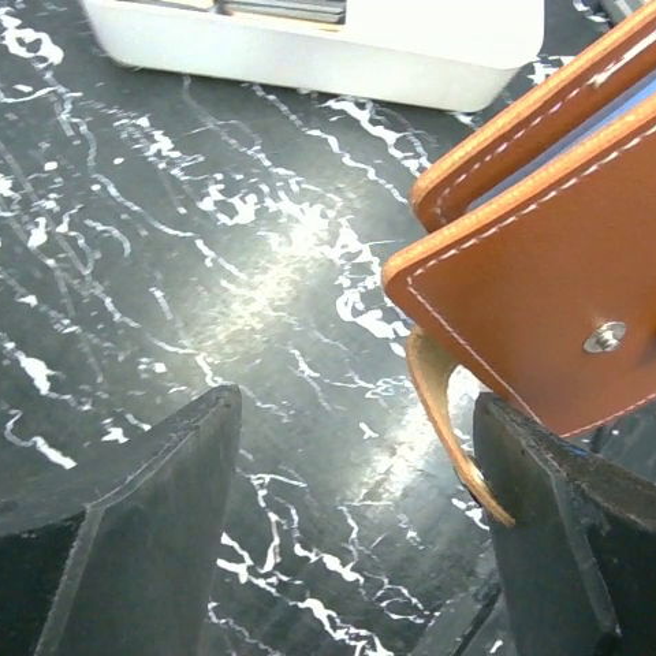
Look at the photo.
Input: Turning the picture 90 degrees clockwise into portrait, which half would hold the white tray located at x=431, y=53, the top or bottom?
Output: bottom
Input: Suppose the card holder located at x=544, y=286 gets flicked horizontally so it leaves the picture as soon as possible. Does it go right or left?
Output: right
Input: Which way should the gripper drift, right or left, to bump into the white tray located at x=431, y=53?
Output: right
